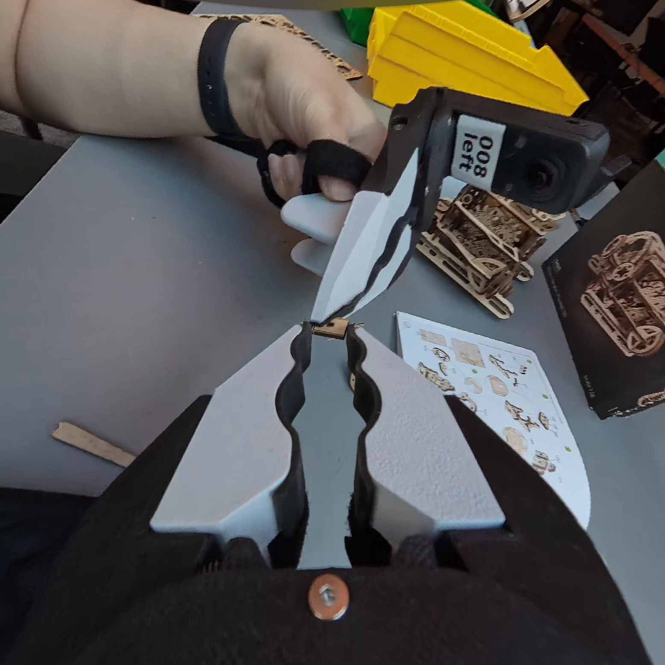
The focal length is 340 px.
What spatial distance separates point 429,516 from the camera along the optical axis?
62 millimetres

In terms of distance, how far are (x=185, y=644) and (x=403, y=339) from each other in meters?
0.244

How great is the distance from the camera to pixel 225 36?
236 mm

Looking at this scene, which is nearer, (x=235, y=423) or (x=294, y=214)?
(x=235, y=423)

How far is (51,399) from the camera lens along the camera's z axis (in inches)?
7.01

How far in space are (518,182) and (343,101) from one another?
0.374ft

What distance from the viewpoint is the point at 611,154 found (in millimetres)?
3320

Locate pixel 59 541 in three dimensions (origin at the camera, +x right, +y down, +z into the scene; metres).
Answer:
(-0.110, 0.085, 0.133)

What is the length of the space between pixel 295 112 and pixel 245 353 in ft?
0.480

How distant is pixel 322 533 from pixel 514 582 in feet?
0.495

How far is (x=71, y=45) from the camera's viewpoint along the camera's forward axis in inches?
10.30

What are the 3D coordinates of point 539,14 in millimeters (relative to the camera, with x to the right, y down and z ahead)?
(1989, -3014, 3532)

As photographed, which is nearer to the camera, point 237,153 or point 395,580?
point 395,580

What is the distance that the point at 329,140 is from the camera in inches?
7.17

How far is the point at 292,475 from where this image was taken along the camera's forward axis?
7.1 centimetres

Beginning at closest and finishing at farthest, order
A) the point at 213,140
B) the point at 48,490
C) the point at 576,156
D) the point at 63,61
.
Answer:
the point at 48,490 → the point at 576,156 → the point at 63,61 → the point at 213,140

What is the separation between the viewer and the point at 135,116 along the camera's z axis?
281mm

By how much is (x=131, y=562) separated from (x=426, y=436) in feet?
0.207

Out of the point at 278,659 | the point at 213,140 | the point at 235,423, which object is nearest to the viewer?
the point at 278,659

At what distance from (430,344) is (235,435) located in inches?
8.83

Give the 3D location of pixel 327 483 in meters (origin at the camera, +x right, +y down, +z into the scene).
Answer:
(-0.003, 0.090, 0.197)

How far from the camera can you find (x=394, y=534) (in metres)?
0.068

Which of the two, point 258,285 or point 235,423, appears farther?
point 258,285
